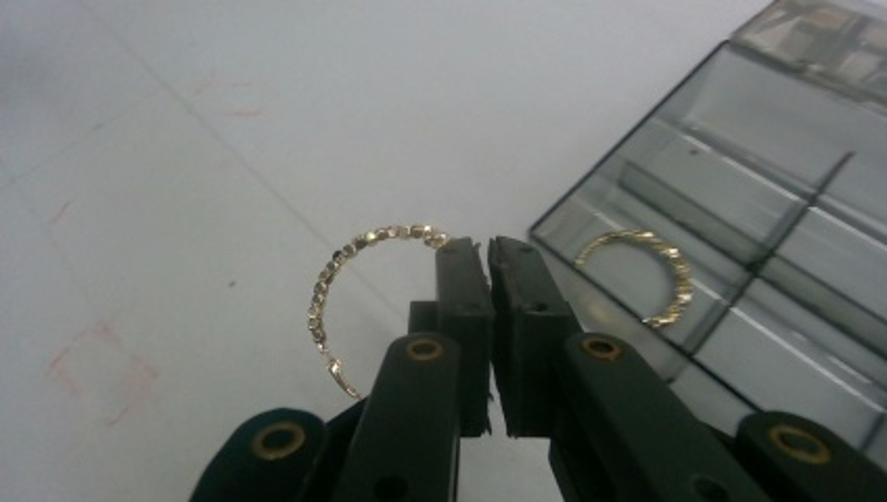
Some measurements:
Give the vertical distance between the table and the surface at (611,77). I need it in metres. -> 0.000
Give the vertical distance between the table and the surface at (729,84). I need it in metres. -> 0.016
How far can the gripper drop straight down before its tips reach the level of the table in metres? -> 0.069
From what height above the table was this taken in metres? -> 0.173
